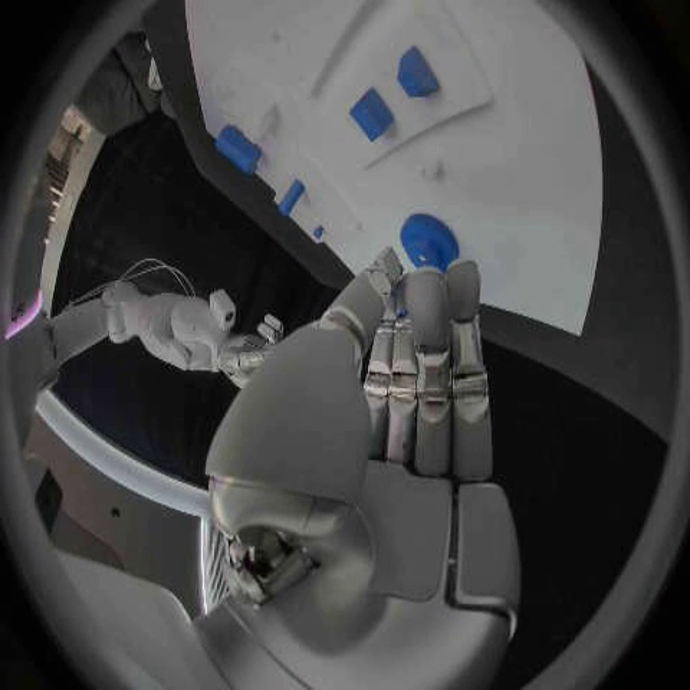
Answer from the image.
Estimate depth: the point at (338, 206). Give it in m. around 0.22 m
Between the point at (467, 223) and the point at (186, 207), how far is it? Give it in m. around 1.13 m
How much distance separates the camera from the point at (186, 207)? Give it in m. around 0.67 m
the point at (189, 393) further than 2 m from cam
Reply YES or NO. NO
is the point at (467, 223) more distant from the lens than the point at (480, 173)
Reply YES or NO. YES
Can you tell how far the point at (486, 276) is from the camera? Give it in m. around 0.16 m
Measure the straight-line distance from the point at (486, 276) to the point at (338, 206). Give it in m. around 0.18 m
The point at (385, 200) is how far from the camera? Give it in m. around 0.17 m
